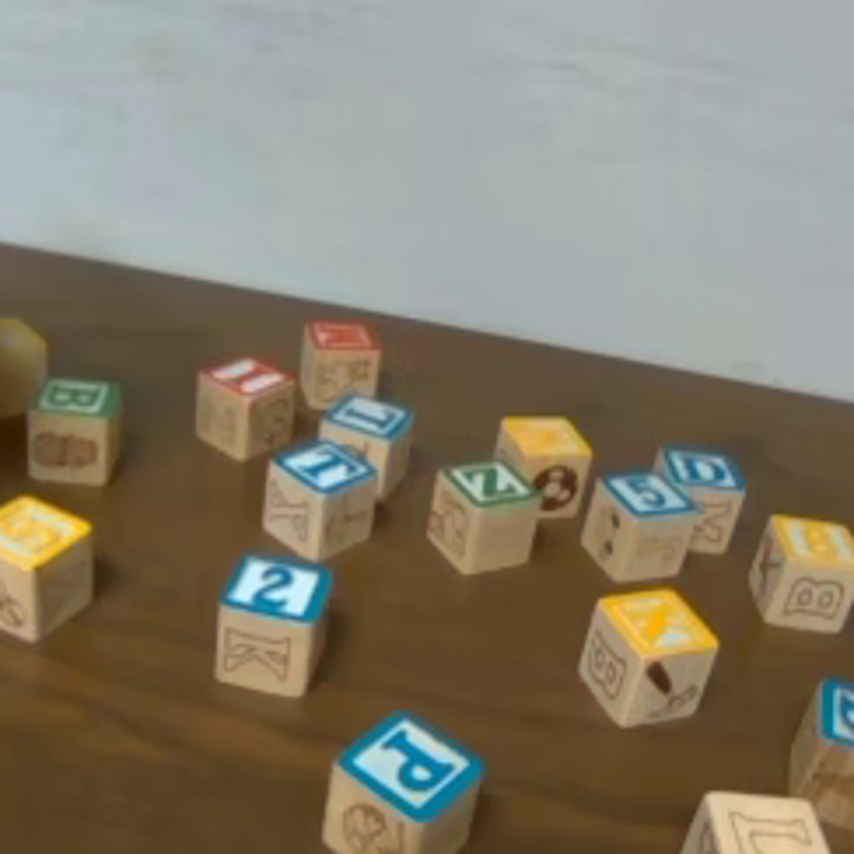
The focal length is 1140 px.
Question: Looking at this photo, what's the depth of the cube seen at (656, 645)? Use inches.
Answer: Roughly 14.2 in from the viewpoint.

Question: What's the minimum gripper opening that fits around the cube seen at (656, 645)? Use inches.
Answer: I'd put it at 1.6 in.

